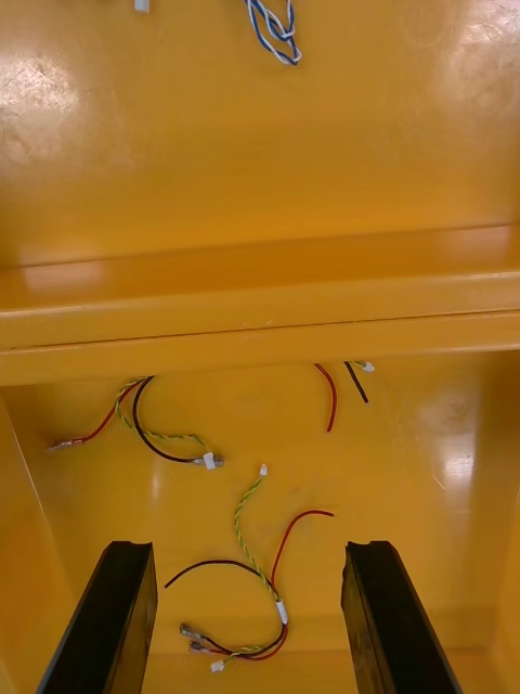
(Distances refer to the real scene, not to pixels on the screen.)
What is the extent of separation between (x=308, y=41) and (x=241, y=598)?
330 millimetres

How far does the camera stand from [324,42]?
0.173m

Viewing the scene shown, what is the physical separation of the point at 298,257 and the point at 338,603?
0.254m

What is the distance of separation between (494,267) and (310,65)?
11.2cm

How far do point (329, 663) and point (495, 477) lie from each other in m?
0.193

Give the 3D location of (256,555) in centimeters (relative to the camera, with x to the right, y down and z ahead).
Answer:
(0.4, 13.9, 28.4)

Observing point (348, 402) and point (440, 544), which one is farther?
point (440, 544)

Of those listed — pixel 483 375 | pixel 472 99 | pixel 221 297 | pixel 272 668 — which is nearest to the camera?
pixel 221 297

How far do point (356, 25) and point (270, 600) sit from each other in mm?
336

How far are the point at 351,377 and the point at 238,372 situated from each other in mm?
61

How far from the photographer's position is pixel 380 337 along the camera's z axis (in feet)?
0.507

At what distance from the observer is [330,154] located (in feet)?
0.622

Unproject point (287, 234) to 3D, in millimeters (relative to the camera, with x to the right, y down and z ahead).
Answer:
(18, -53, 204)

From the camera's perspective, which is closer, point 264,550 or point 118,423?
point 118,423

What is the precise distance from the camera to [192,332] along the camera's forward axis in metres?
0.156

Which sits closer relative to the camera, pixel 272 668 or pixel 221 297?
pixel 221 297

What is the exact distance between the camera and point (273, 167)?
0.630 ft

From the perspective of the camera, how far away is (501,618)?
11.75 inches

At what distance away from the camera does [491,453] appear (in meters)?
0.250

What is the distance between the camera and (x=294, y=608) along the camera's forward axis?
0.303 metres

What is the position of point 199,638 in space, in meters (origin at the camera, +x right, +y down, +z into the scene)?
(-0.038, 0.218, 0.316)

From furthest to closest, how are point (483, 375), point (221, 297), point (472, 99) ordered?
1. point (483, 375)
2. point (472, 99)
3. point (221, 297)

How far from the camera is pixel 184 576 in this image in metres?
0.293
